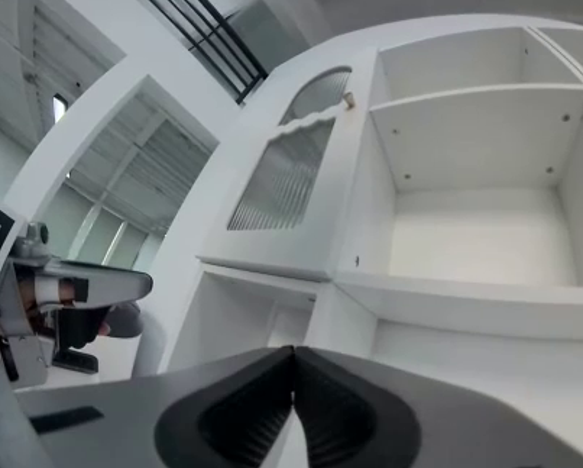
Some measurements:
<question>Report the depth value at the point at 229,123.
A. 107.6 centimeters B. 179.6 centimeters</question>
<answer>B. 179.6 centimeters</answer>
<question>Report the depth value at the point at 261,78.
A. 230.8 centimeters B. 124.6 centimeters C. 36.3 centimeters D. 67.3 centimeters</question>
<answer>A. 230.8 centimeters</answer>
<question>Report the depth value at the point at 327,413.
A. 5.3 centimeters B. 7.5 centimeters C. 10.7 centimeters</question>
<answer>B. 7.5 centimeters</answer>
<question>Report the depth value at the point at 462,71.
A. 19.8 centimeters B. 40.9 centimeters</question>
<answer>B. 40.9 centimeters</answer>
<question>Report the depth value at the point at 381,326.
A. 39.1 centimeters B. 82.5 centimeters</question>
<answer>A. 39.1 centimeters</answer>
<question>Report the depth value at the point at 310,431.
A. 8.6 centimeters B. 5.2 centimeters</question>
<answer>A. 8.6 centimeters</answer>
